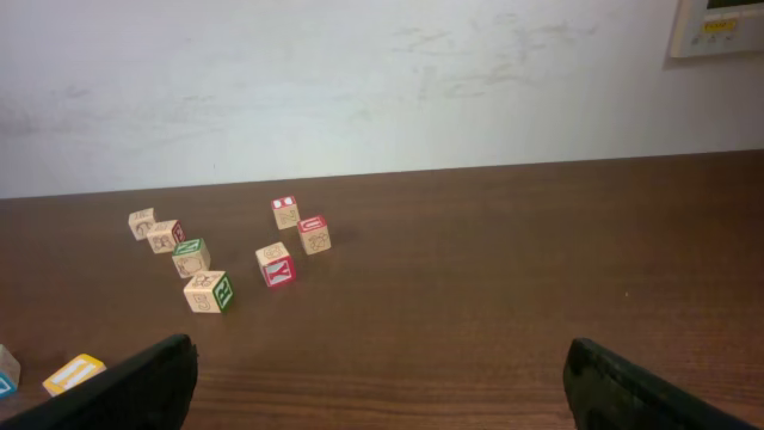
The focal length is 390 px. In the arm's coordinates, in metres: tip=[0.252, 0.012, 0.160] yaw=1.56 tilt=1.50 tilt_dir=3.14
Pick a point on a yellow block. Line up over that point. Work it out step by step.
Yellow block: at (74, 373)
Going straight down, the gripper lands: below the image
Offset right in the image ≈ -0.245 m
Offset up in the image ≈ 0.125 m
Image right, in the arm's axes = (cos(yaw), sin(yaw)) = (cos(1.56), sin(1.56)) = (0.011, 1.000)
Image up, in the arm's axes = (-sin(yaw), cos(yaw)) = (-1.000, 0.011)
Move = offset right · image right + offset up · image up = -0.245 · (0.011, 1.000) + 0.125 · (-1.000, 0.011) = (-0.128, -0.244) m
Target = tip + move = (0.252, 0.012) + (-0.128, -0.244) = (0.124, -0.232) m
Length of the move = √((-0.128)² + (-0.244)²) = 0.276 m
Lined up before moving (within 0.02 m)? 0.276 ≥ 0.02, so no
